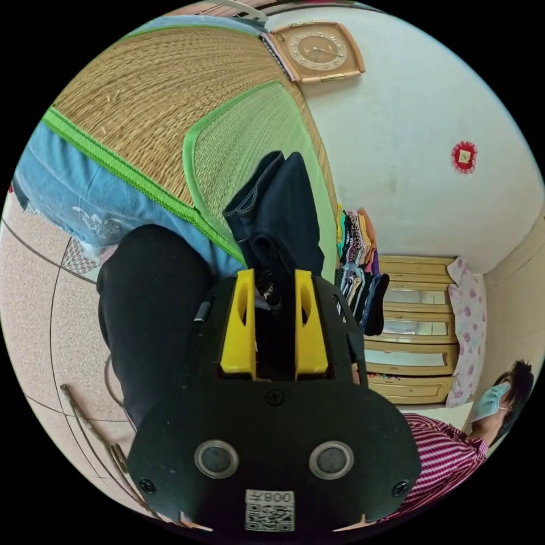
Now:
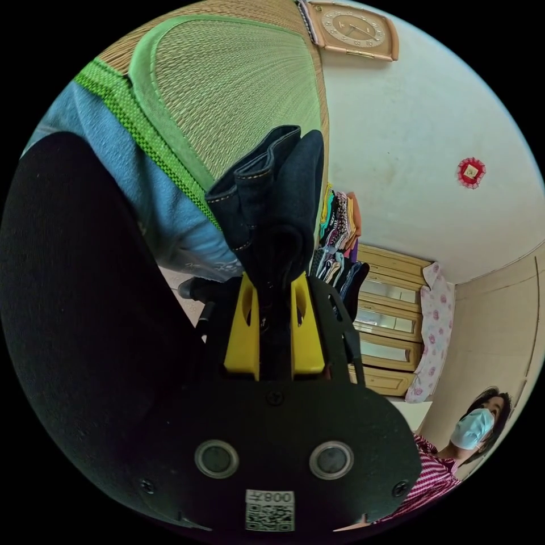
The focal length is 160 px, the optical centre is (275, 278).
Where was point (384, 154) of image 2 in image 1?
[381, 167]
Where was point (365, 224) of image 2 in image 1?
[379, 236]
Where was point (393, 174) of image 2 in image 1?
[395, 182]
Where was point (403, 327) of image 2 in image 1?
[438, 330]
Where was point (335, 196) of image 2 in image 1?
[346, 215]
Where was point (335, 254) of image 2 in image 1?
[355, 270]
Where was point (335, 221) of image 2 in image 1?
[350, 239]
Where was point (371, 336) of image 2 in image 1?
[409, 346]
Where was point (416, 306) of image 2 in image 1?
[446, 307]
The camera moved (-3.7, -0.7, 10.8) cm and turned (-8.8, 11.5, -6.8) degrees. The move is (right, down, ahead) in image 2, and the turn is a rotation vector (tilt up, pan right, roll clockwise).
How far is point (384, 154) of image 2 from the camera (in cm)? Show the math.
Match in image 1: (381, 167)
Lens distortion: too large to triangulate
Estimated depth ≈ 64.6 cm
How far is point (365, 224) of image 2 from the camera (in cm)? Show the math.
Match in image 1: (379, 236)
Lens distortion: too large to triangulate
Estimated depth ≈ 132.2 cm
